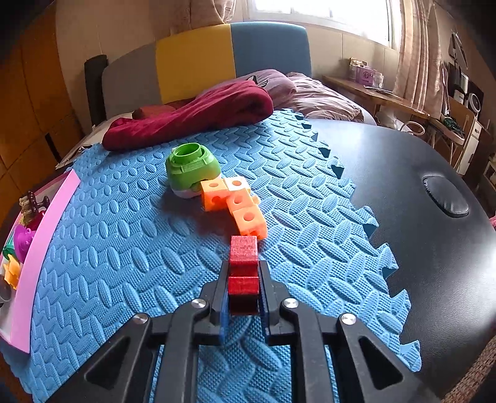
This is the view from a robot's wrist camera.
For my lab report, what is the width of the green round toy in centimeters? 5.1
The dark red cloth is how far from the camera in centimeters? 26.6
